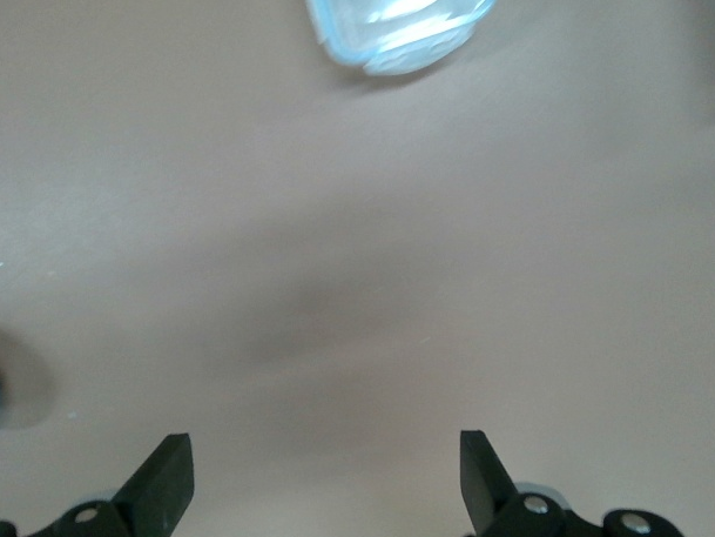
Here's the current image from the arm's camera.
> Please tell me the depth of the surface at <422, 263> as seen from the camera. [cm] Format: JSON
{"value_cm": 46.7}
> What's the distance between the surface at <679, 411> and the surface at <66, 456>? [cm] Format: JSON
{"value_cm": 72.2}
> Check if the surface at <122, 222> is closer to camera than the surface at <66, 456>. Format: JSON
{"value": true}
